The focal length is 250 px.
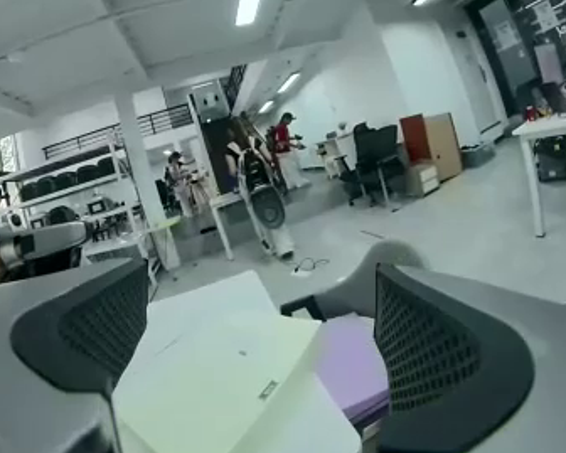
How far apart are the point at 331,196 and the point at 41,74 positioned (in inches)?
183.86

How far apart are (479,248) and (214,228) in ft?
10.450

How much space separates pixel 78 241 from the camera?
23.3cm

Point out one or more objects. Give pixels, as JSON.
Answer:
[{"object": "folder", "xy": [219, 386]}]

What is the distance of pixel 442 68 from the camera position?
3.151 metres

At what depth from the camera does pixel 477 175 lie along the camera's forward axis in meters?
2.878

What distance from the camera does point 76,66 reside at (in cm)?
207.8

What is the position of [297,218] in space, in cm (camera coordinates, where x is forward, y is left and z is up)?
(399.4, -22.2, 12.5)

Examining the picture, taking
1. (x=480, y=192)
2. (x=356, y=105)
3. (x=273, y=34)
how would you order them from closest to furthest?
(x=480, y=192) < (x=273, y=34) < (x=356, y=105)

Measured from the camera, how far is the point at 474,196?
2473mm

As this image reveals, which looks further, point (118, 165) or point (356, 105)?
point (356, 105)

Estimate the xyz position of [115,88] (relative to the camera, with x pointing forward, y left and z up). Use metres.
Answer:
(2.778, 2.425, 1.838)

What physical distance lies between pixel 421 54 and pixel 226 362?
4355mm

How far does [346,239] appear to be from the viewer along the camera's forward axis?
109.01 inches

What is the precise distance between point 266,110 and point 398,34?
2.949 metres

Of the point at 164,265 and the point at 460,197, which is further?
the point at 164,265

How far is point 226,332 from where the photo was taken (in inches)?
21.17

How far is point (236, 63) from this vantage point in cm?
318.6
